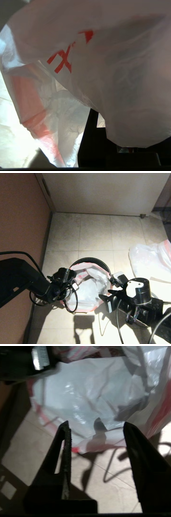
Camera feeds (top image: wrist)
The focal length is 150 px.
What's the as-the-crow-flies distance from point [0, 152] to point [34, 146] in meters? Roughly 0.091 meters
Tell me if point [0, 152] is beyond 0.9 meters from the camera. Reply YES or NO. NO
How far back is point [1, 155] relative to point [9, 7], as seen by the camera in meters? Roughly 0.158 meters
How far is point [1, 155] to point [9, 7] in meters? Roughly 0.387 meters
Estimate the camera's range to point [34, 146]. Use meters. Roughly 0.455 meters
